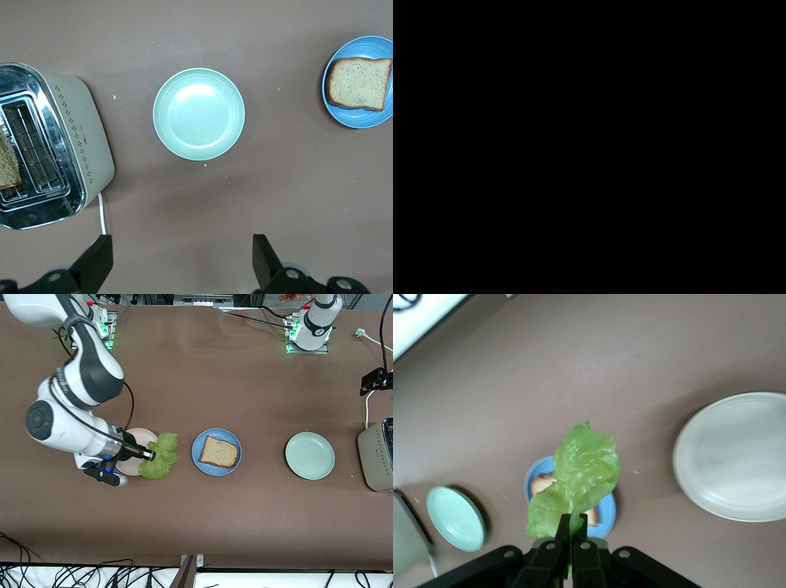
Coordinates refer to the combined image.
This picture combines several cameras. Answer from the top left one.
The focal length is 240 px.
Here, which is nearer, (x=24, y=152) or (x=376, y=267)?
(x=24, y=152)

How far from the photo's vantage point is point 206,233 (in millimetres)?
590

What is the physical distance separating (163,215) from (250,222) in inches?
8.45

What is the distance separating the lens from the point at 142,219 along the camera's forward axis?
1.887ft

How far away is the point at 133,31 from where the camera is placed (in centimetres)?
49.7

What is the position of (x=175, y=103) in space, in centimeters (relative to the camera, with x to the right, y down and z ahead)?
(-5.1, -10.2, 52.3)

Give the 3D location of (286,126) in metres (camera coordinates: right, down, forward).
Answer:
(0.204, -0.052, 0.551)

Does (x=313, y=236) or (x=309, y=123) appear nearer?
(x=309, y=123)

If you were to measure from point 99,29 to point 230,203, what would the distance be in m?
0.484

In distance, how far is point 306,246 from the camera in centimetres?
61.1

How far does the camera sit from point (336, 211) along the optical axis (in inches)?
23.51

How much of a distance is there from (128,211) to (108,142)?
0.173m

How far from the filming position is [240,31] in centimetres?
50.8

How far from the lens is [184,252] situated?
59.7 centimetres

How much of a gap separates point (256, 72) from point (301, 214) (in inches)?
14.37

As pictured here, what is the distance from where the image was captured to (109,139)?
536 millimetres

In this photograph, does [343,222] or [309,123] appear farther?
[343,222]
